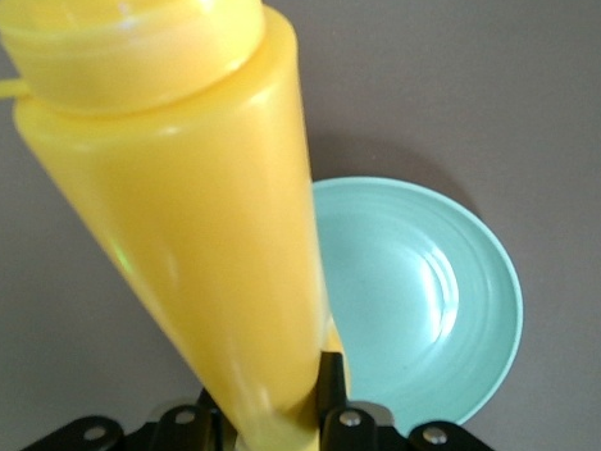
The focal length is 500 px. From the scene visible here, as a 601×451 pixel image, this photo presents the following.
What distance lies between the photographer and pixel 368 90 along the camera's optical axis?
265 mm

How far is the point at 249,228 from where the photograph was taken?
0.257 feet

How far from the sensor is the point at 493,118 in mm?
271

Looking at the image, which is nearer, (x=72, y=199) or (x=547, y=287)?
(x=72, y=199)

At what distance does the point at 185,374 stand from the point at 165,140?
0.31 meters

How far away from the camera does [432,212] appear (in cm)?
27.6

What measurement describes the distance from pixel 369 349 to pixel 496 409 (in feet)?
0.36

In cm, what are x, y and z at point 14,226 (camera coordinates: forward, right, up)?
(30.3, -17.2, 0.0)

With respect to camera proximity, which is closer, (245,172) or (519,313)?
(245,172)

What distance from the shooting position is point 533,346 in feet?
1.09

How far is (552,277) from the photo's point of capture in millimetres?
312

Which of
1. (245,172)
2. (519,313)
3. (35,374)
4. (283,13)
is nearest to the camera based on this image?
(245,172)

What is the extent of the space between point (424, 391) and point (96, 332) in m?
0.22

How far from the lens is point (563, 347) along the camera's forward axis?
334mm

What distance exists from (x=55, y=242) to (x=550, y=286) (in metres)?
0.31

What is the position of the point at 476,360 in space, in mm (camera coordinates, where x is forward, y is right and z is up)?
(319, 113, -87)

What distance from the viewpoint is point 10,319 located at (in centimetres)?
33.0

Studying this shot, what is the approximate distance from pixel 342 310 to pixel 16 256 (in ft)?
0.67

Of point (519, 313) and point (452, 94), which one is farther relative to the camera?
point (519, 313)

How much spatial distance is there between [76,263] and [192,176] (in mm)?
277

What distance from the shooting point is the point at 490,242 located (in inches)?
10.87

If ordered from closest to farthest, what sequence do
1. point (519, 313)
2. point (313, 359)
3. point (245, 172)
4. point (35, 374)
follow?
point (245, 172) < point (313, 359) < point (519, 313) < point (35, 374)

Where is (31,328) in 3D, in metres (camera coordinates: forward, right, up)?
(0.333, -0.176, -0.067)
